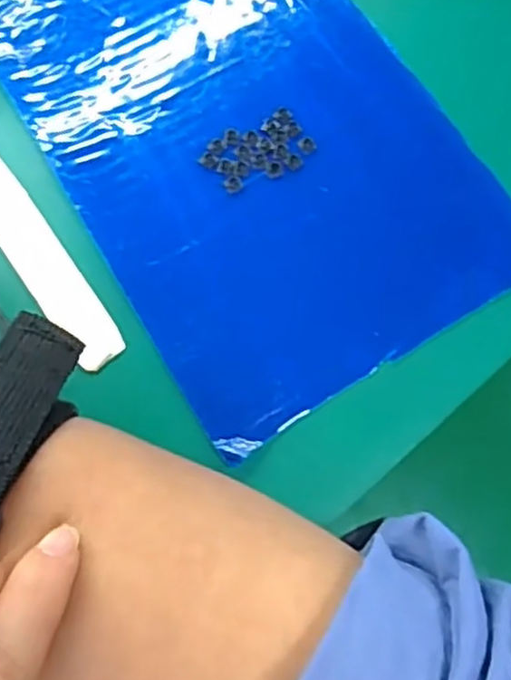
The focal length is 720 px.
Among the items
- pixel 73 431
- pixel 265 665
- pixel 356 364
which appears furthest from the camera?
pixel 356 364

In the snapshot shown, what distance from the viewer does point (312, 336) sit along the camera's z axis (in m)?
0.27

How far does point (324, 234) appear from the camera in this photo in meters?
0.28

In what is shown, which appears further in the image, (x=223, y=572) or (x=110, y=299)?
(x=110, y=299)

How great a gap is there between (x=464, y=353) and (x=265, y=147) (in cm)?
11.0

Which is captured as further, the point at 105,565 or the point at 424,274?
the point at 424,274

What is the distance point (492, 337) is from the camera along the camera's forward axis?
10.49 inches

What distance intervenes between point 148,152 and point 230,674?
0.19 m

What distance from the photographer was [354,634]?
180 mm

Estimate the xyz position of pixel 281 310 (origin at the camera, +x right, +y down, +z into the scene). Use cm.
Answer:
(1.0, -1.1, 26.9)

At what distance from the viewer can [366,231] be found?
27.7 centimetres

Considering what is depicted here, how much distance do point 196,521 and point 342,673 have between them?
0.05 meters

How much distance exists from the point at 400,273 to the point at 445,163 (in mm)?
50

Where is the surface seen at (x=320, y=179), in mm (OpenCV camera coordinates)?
(26, -64, 283)

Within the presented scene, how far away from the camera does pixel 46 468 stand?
19.3 centimetres

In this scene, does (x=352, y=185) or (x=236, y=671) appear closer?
(x=236, y=671)

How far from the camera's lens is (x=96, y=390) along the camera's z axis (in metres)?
0.26

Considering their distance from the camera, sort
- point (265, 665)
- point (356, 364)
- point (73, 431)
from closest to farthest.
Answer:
point (265, 665)
point (73, 431)
point (356, 364)

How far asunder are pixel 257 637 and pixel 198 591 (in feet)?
0.06

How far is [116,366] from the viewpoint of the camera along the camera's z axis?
0.851 feet

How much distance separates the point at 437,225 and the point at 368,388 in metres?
0.07

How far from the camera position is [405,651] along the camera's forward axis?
0.598 feet

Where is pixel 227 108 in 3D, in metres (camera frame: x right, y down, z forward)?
(-0.011, -0.094, 0.287)
